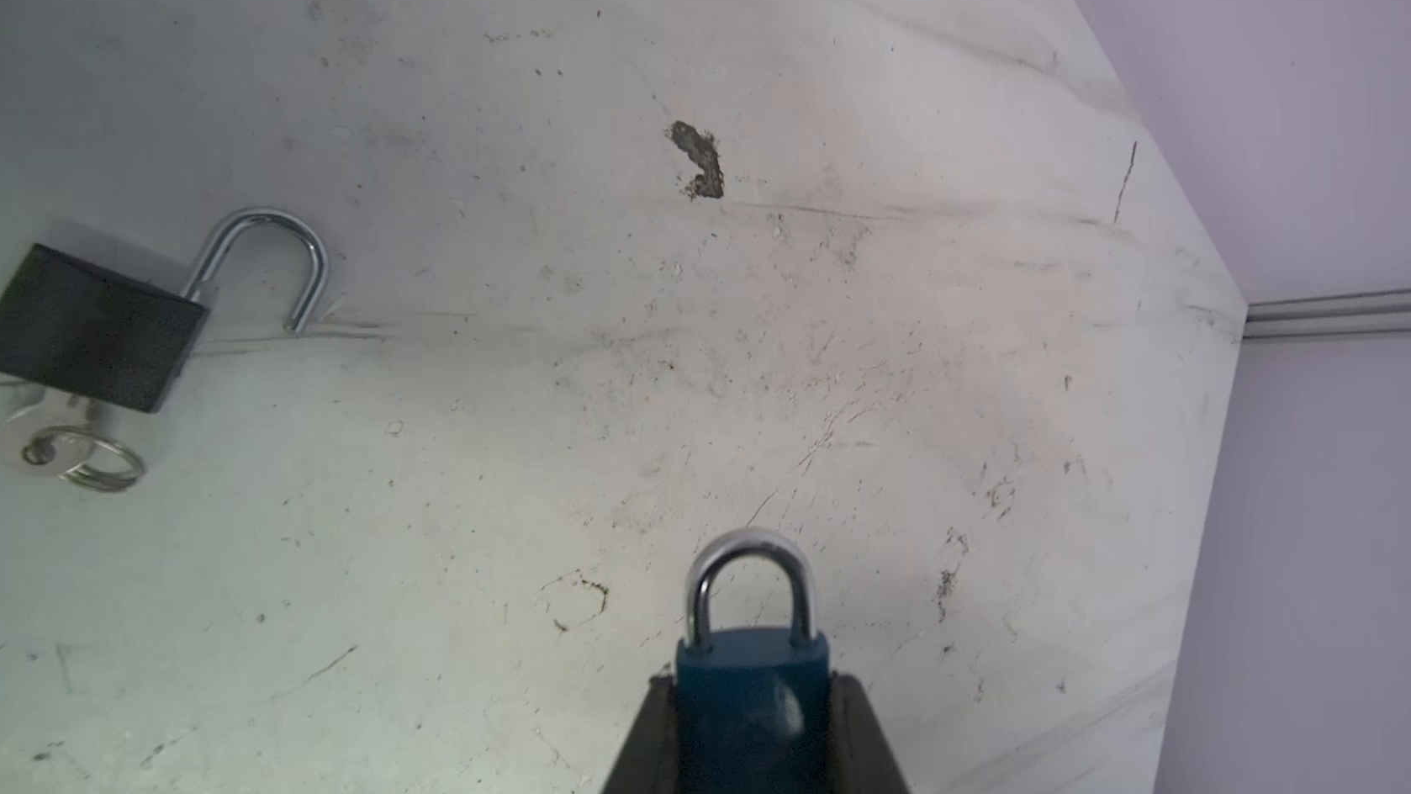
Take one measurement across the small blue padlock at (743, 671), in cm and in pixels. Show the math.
Physical span ≈ 2.3 cm
Edges: (676, 671), (828, 671)
Apparent span = 828 − 676 = 152 px
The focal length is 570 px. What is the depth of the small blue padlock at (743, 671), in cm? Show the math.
Depth = focal length × physical span / apparent span = 570 × 2.3 / 152 = 8.6 cm
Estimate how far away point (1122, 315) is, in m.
0.438
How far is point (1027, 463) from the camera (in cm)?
37.2
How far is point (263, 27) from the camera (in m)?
0.160
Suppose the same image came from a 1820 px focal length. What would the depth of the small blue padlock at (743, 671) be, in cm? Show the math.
Depth = focal length × physical span / apparent span = 1820 × 2.3 / 152 = 27.5 cm
